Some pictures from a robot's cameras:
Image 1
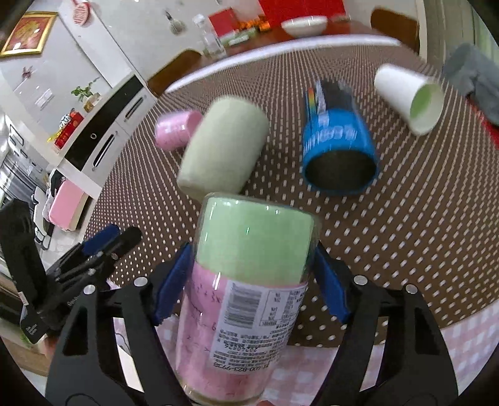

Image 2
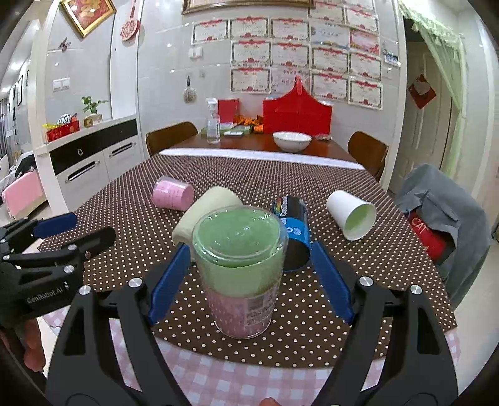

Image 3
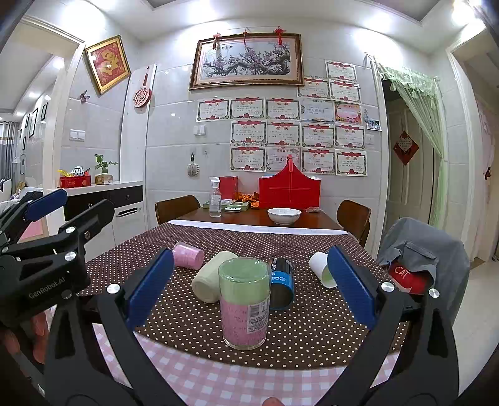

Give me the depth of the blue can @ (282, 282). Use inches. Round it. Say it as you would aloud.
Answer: Twelve inches
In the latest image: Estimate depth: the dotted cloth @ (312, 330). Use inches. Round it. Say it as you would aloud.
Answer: Ten inches
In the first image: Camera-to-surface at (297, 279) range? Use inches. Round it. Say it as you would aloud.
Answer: Three inches
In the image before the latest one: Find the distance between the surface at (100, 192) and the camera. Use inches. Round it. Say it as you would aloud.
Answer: Seventeen inches
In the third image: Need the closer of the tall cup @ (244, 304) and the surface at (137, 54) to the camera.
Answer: The tall cup @ (244, 304)
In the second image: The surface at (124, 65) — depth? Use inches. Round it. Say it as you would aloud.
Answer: Forty-five inches
